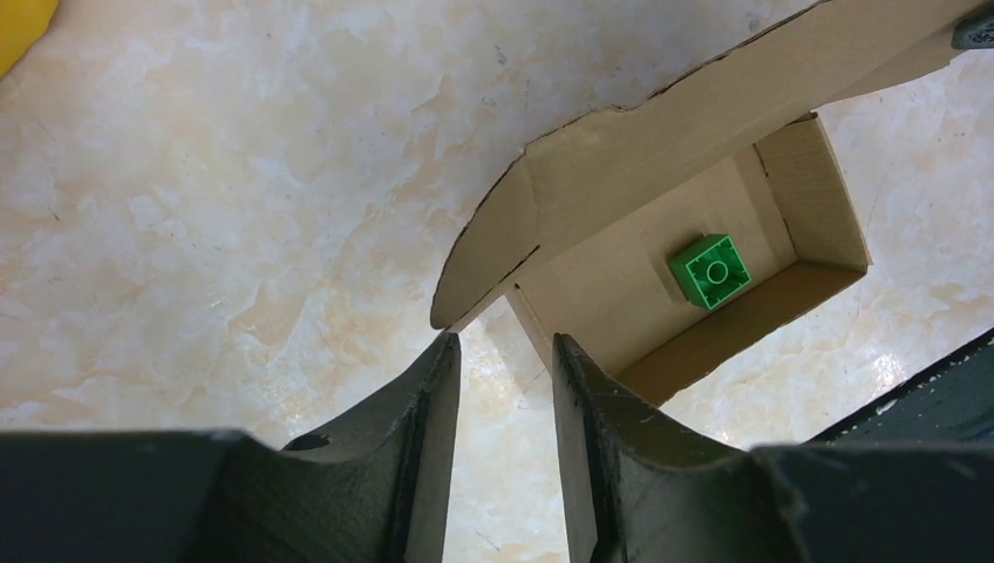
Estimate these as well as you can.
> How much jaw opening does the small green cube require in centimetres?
3.6
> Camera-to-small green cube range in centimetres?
29.9
